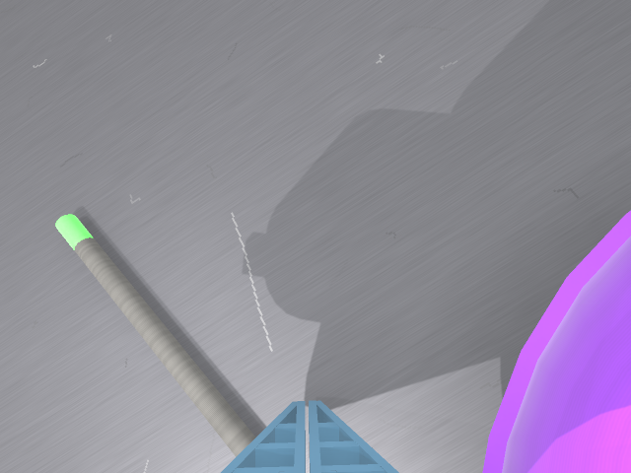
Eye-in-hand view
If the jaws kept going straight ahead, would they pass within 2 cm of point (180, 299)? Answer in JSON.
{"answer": false}
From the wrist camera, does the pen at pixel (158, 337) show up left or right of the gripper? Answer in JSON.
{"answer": "left"}
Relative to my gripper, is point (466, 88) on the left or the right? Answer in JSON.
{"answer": "right"}
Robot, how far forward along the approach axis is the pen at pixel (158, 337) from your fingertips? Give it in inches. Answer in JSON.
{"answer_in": 0.6}
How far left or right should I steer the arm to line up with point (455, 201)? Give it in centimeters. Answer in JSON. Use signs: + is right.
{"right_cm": 4.7}
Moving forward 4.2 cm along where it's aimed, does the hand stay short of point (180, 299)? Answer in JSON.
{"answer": false}
